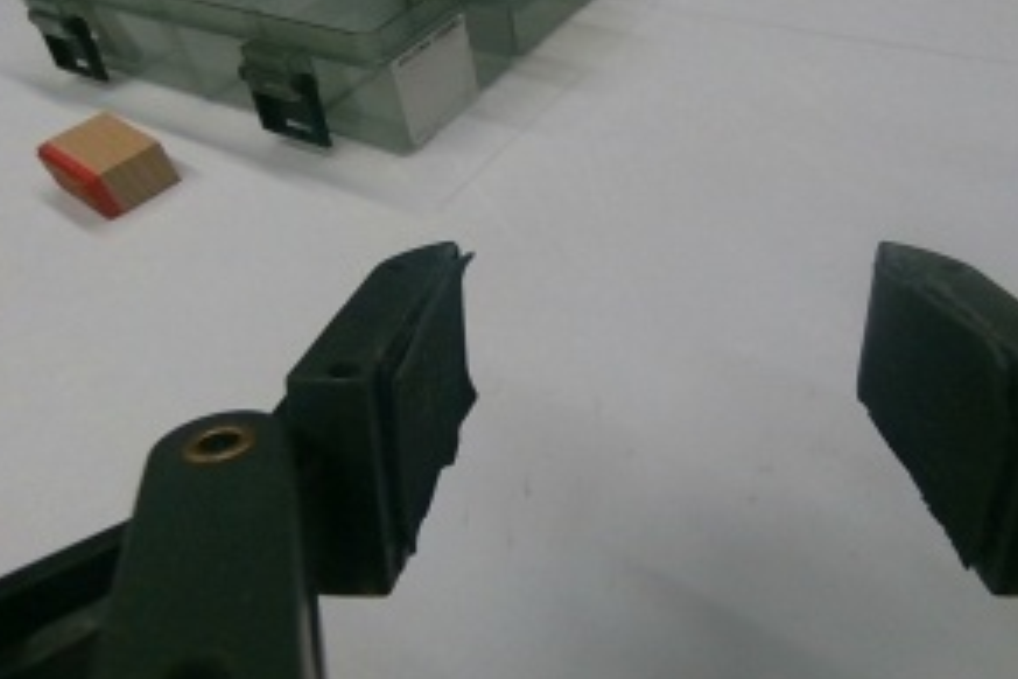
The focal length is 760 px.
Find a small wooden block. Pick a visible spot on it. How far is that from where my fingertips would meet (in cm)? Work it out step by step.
Where the fingertips would meet: at (663, 324), depth ~ 11.2 cm
Small wooden block: at (106, 166), depth ~ 22.0 cm
Forward = object depth - fingertip depth = 22.0 - 11.2 = 10.8 cm
Right of the fingertips ~ -15.3 cm
Down from the fingertips ~ -3.9 cm
Total distance = sqrt(forward**2 + right**2 + down**2) = sqrt(10.8**2 + (-15.3)**2 + (-3.9)**2) = 19.1 cm
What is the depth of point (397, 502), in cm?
7.5
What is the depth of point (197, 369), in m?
0.181
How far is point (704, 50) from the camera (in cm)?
26.8
